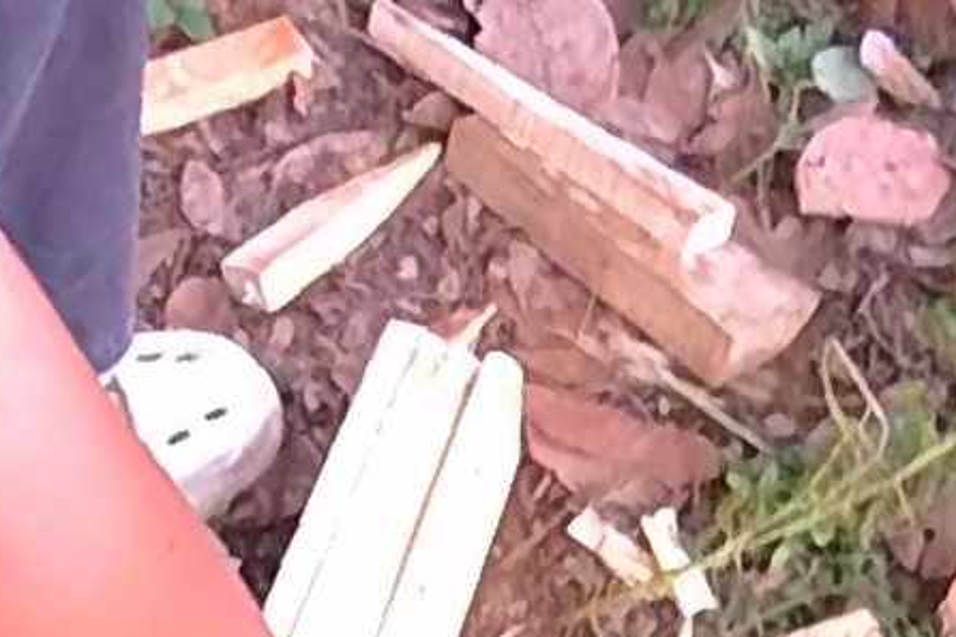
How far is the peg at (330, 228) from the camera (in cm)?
78.5
